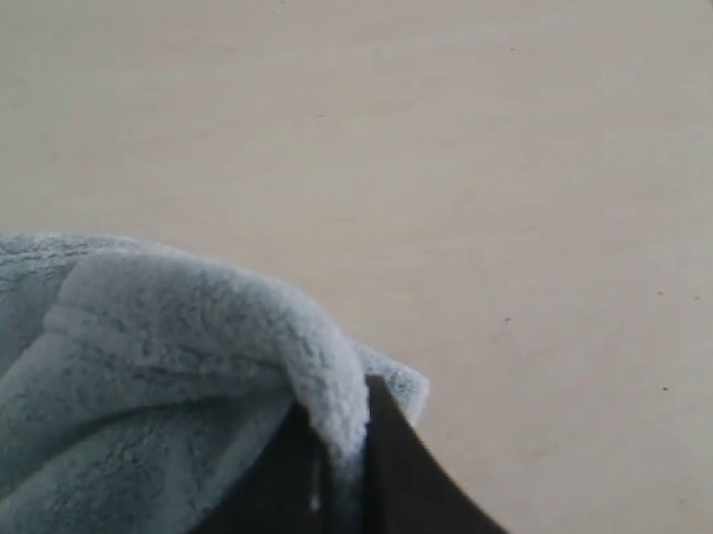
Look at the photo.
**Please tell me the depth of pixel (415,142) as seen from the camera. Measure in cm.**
Approximately 33.6 centimetres

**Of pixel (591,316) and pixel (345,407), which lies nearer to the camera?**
Pixel (345,407)

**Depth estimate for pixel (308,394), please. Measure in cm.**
Approximately 10.4 centimetres

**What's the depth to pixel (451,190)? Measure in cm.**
Approximately 32.9 centimetres

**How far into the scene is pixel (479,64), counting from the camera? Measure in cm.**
Approximately 35.8 centimetres

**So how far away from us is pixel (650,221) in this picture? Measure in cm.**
Approximately 33.9 centimetres

